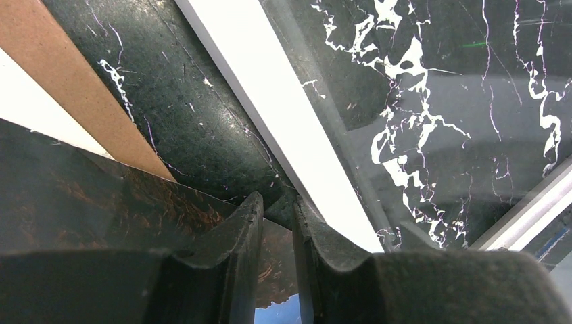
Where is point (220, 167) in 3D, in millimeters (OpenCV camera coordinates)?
(-32, 3, 142)

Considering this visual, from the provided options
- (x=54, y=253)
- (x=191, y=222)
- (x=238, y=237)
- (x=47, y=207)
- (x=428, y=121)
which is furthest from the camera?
(x=428, y=121)

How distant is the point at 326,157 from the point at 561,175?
9.80 inches

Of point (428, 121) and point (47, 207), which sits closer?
point (47, 207)

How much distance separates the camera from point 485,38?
187 millimetres

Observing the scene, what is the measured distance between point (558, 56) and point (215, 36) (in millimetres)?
261

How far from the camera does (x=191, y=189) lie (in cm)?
13.6

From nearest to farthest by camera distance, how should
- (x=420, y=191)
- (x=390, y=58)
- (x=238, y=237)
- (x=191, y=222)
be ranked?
1. (x=238, y=237)
2. (x=191, y=222)
3. (x=390, y=58)
4. (x=420, y=191)

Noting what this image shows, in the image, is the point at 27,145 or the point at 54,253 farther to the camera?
the point at 27,145

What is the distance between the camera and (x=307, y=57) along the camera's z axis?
141 millimetres

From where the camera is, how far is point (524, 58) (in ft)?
0.686

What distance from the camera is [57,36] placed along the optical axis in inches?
3.87

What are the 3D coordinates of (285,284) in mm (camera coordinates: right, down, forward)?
(0, 71, 168)

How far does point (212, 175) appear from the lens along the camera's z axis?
142 mm

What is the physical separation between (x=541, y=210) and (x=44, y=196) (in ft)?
1.142

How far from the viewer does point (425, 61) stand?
172 millimetres

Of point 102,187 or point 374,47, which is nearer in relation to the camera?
point 102,187

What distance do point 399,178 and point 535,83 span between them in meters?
0.137

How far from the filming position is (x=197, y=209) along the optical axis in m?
0.137

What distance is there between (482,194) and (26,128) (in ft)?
0.980

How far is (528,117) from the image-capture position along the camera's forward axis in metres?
0.236

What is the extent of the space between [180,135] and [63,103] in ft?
0.143

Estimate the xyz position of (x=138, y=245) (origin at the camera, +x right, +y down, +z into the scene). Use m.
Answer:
(-0.067, 0.038, 0.132)
